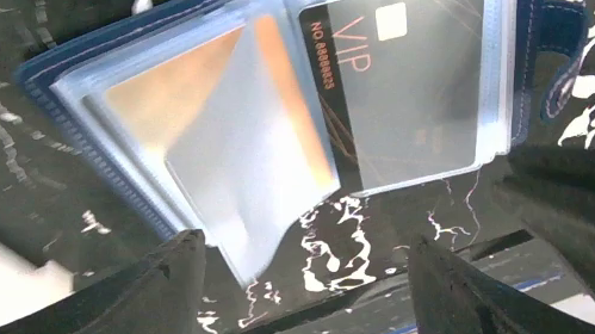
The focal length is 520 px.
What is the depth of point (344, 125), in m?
0.182
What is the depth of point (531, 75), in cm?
18.4
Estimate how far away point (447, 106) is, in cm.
18.5
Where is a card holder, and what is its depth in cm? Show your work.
Location: (322, 79)
Edges: (110, 182), (541, 8)
Size in the image = √((541 - 110)² + (182 - 8)²) = 465 px
Physical size ≈ 15.9 cm
Depth = focal length × physical size / size in the image = 520 × 15.9 / 465 = 17.8 cm
